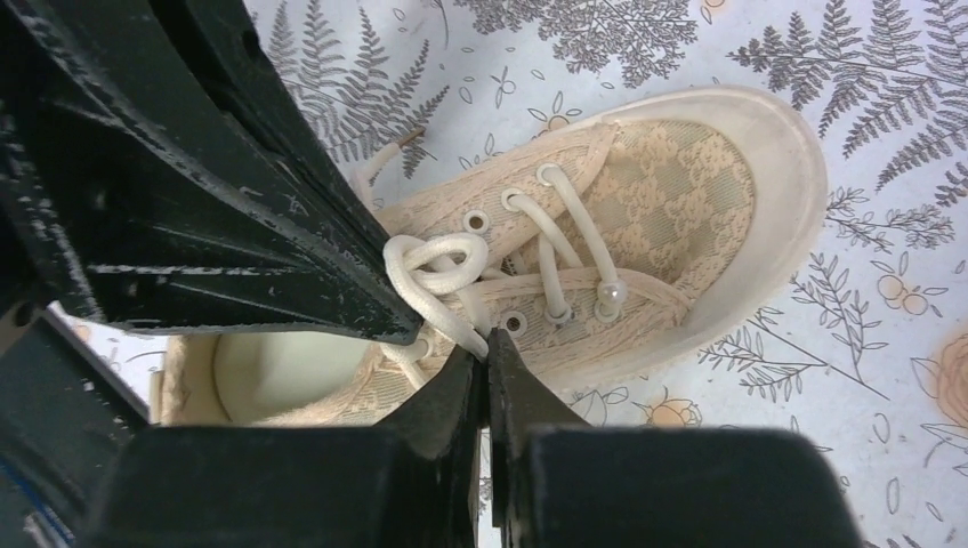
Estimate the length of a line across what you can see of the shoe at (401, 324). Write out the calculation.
True size ≈ 22.4 cm
Endpoints: (156, 417), (823, 166)
Size in pixels = √((823 - 156)² + (417 - 166)²) = 713 px
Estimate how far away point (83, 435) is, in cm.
25.4
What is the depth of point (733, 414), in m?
0.198
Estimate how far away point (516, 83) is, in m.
0.235
